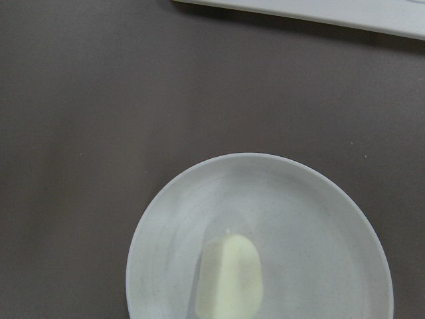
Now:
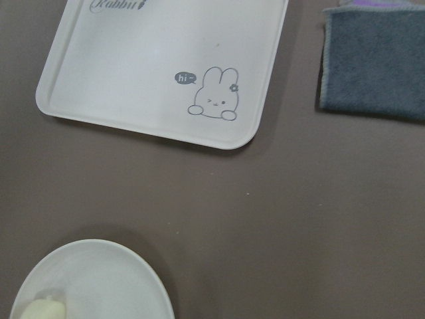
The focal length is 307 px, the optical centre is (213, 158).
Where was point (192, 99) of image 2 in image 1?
out of view
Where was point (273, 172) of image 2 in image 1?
out of view
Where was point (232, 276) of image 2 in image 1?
out of view
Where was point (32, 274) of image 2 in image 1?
[157, 195]
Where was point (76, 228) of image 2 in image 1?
[207, 146]
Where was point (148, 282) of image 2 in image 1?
[326, 219]
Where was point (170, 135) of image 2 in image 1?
[356, 25]
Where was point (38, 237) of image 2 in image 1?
[153, 155]
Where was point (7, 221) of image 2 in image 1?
[109, 133]
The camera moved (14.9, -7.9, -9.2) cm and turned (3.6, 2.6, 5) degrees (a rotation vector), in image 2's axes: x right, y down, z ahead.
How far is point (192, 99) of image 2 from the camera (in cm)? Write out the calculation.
In image 1: out of view, so can't triangulate
Depth by eye ≈ 37.1 cm
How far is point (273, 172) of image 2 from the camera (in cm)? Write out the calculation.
In image 1: out of view, so can't triangulate
Depth by eye ≈ 33.1 cm
